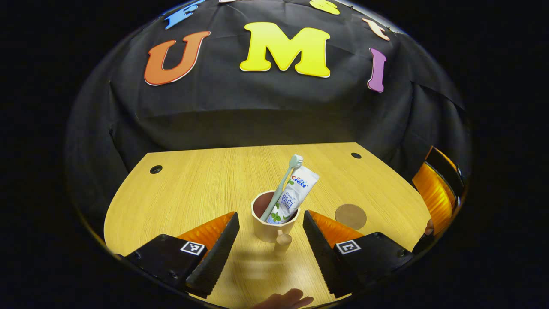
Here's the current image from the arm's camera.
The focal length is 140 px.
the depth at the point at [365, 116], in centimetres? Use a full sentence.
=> In camera coordinates, the point at [365, 116] has a depth of 54 centimetres.
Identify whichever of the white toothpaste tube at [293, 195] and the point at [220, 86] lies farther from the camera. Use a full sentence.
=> For the white toothpaste tube at [293, 195] versus the point at [220, 86], the deeper object is the point at [220, 86].
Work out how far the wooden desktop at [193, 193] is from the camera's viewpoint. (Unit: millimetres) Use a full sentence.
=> From the viewpoint of this photo, the wooden desktop at [193, 193] is 300 millimetres away.
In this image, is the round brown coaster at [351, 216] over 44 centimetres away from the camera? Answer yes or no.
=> No.
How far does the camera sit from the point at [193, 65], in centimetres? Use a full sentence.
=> Along the camera's viewing axis, the point at [193, 65] is 32 centimetres out.
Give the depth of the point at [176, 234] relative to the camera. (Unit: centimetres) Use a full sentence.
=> The camera is separated from the point at [176, 234] by 18 centimetres.
